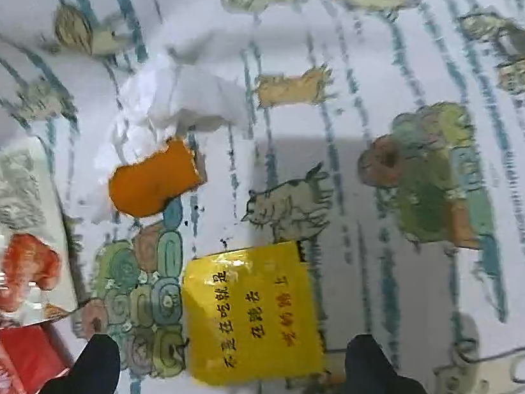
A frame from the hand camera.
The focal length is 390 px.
1. If you sort the yellow wrapper and the white tissue by x ascending, which is at index 0, the white tissue or the yellow wrapper?
The white tissue.
2. If the yellow wrapper were nudged slightly to the left from the camera's view, would the yellow wrapper and the white tissue end up further apart or closer together?
Closer together.
